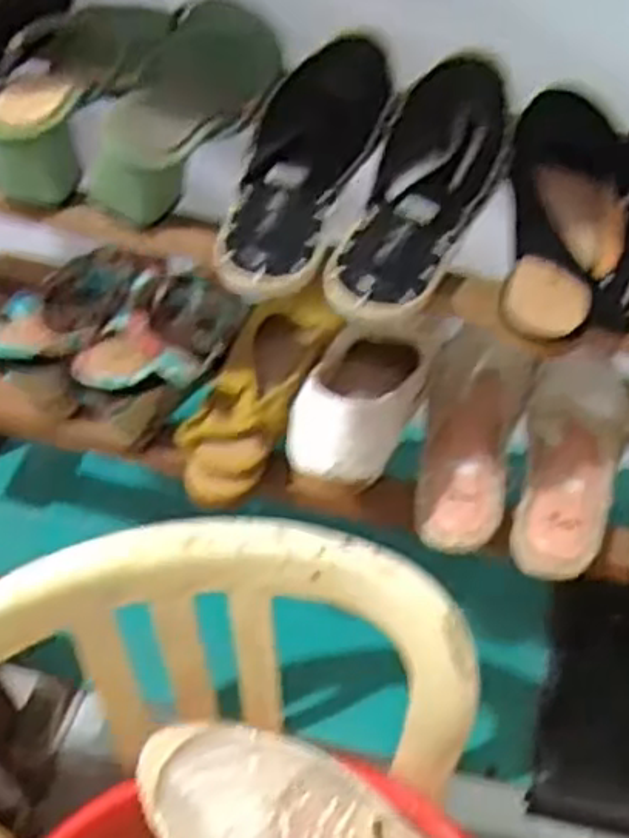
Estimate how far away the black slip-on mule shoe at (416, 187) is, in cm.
62.4
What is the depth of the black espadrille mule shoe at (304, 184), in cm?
64.3
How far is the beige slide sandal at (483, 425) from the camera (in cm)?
78.2
